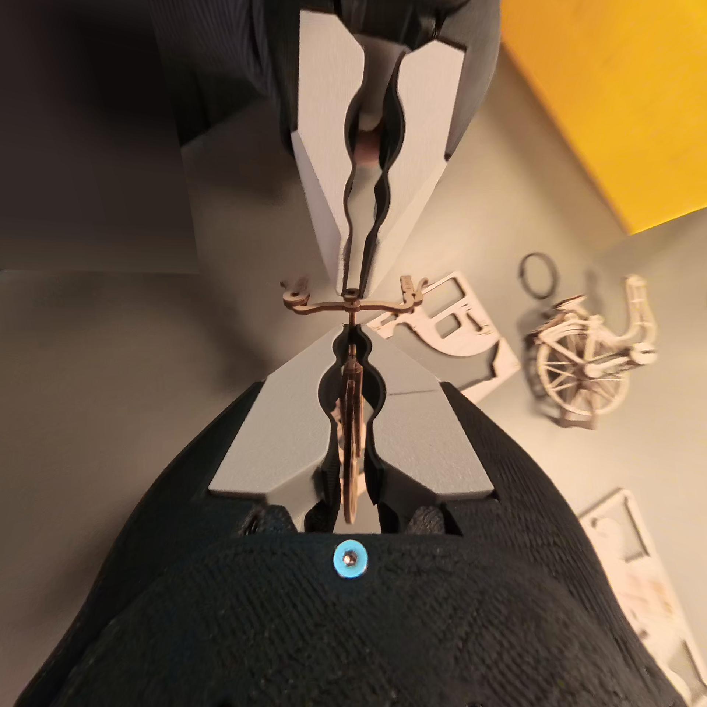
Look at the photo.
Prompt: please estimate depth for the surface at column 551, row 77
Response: 26.9 cm

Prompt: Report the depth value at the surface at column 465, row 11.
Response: 11.6 cm

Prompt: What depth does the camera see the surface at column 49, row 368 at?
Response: 16.1 cm

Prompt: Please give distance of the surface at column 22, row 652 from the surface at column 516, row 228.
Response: 40.5 cm

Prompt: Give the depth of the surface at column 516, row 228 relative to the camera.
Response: 25.5 cm

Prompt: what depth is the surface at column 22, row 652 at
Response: 14.2 cm

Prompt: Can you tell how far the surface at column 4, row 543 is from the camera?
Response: 14.6 cm

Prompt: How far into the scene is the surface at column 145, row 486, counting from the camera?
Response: 16.4 cm

